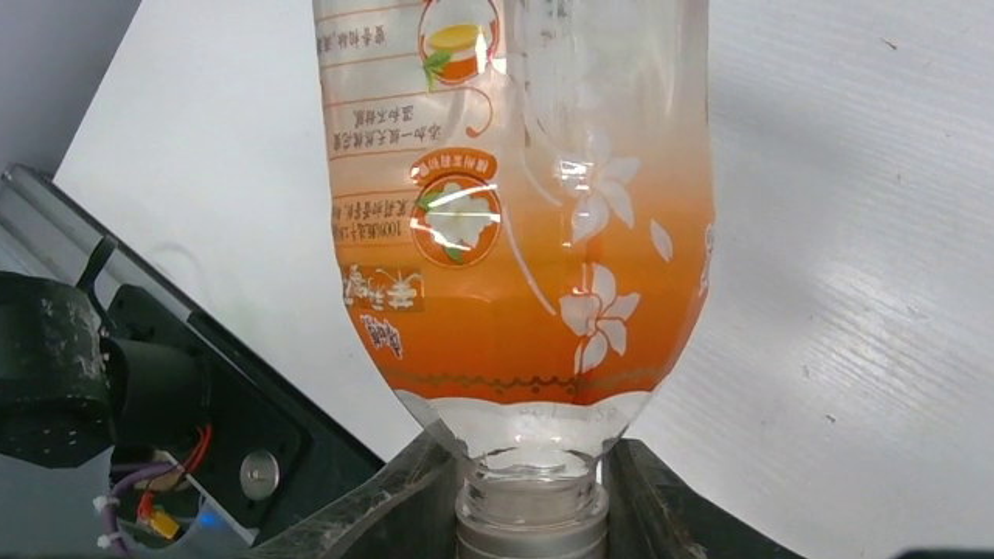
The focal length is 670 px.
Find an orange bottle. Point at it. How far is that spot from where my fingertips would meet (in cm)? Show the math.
Where the fingertips would meet: pixel (533, 452), depth ≈ 14.9 cm
Orange bottle: pixel (519, 135), depth ≈ 9.1 cm
Ahead = object depth - fingertip depth = 9.1 - 14.9 = -5.8 cm
Right of the fingertips ≈ -0.1 cm
Down from the fingertips ≈ -5.0 cm
Straight-line distance = √(ahead² + right² + down²) = √((-5.8)² + (-0.1)² + (-5.0)²) = 7.7 cm
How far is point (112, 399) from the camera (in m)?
0.365
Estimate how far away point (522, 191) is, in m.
0.092
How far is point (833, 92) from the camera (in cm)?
30.4
